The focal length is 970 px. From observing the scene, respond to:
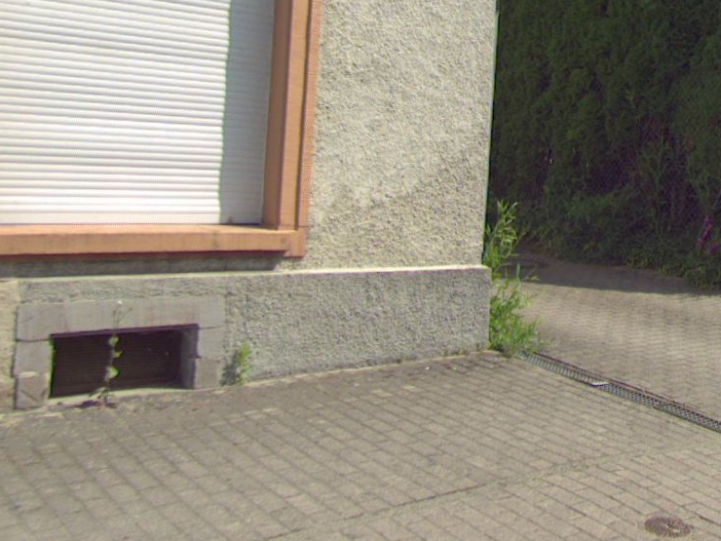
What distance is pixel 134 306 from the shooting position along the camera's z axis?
5200 mm

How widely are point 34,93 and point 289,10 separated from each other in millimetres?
1328

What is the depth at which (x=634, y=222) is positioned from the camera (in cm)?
982

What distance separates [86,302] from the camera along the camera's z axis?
509 cm

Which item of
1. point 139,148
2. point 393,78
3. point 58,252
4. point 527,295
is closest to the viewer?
point 58,252

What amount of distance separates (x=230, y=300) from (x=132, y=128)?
3.28 feet

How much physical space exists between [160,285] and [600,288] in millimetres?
4350

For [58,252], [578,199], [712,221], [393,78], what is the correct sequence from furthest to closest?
[578,199], [712,221], [393,78], [58,252]

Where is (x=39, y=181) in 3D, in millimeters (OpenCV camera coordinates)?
(-1524, -438, 5175)

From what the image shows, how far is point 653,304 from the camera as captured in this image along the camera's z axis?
759cm

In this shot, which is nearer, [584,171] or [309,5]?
[309,5]

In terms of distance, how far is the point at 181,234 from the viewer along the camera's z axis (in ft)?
17.2

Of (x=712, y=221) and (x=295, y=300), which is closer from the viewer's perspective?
(x=295, y=300)

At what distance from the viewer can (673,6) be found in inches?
360

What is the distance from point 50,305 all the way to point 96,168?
719mm

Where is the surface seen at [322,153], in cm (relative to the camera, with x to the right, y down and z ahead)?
(-20, -64, 564)

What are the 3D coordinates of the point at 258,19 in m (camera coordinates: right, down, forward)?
(-0.56, -1.37, 5.59)

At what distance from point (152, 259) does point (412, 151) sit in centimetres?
162

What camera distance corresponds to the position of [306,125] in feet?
18.2

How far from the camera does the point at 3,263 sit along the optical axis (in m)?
4.94

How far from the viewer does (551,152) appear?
11.3m

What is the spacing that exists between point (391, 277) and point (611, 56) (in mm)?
5335

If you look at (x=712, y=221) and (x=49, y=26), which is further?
(x=712, y=221)
